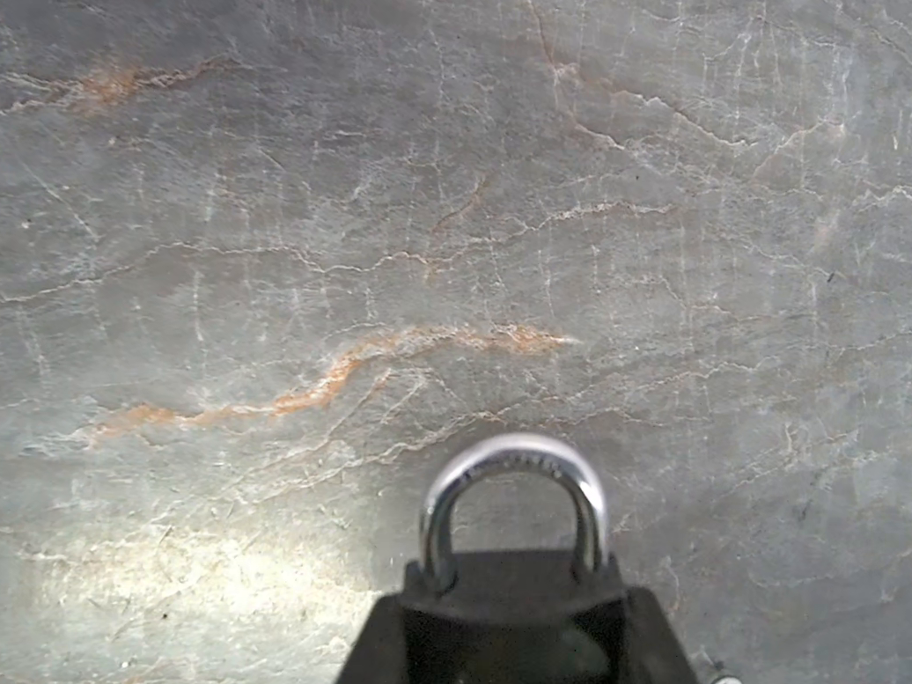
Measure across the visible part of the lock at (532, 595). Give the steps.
Physical size: about 3.3 cm
Endpoints: (400, 595), (624, 595)
Size in the image = 624 - 400 = 224 px
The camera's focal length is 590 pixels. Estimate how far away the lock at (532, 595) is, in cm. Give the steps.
Distance from the camera = focal length * physical size / size in the image = 590 * 3.3 / 224 = 8.7 cm
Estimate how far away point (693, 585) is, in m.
0.28
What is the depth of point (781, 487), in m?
0.30
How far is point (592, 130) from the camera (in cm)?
24.5
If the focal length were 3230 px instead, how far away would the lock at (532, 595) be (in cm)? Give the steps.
Distance from the camera = focal length * physical size / size in the image = 3230 * 3.3 / 224 = 47.6 cm
